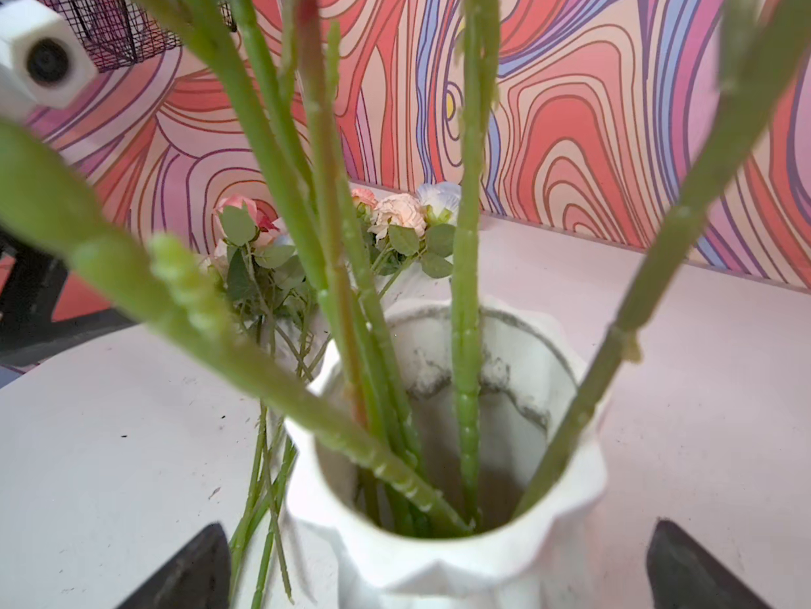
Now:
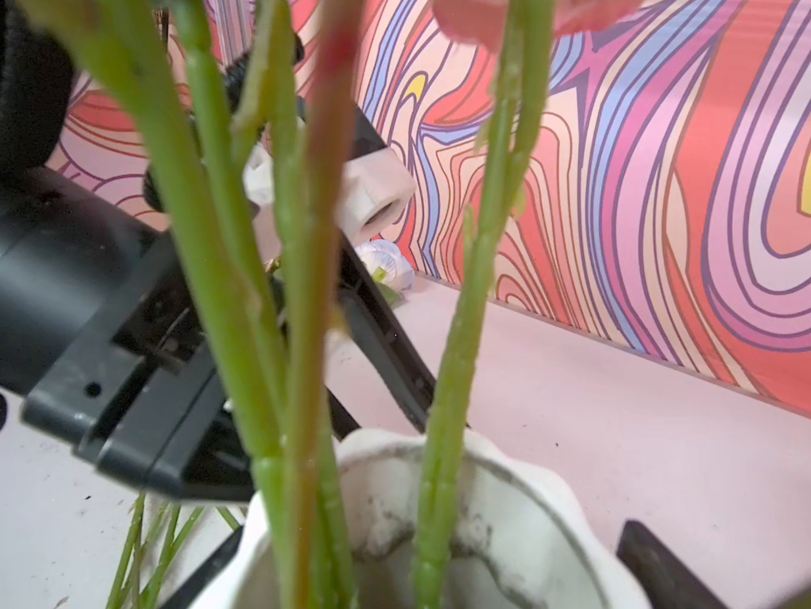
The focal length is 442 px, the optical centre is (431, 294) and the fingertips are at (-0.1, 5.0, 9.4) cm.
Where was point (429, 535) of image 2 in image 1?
[461, 372]
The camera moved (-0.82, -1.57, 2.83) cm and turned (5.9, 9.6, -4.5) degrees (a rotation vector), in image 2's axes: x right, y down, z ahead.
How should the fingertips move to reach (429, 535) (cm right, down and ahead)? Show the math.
Same point in image 1: (461, 372)
Lens distortion: small
Corrected for the turn = (461, 372) rotated by (-5.9, -9.6, 4.5) degrees = (378, 420)
Disparity in y = 420 - 535 = -115 px
Pixels from centre = 420 - 294 = 126 px
Depth = (focal length × move down - pixels from centre × move ahead) / disparity = (442 × (-1.57) - 126 × 2.83) / (-115) = (-693.94 - 356.58) / (-115) = -1050.52 / (-115) = 9.1 cm
Right of the camera ≈ 0.0 cm
Down from the camera ≈ 4.7 cm
From the fingertips = (right, down, depth) - fingertips = (0.0, 4.7, 9.1) - (-0.1, 5.0, 9.4) = (0.1, -0.3, -0.3) cm
Would closing now pinch that exact spot? yes
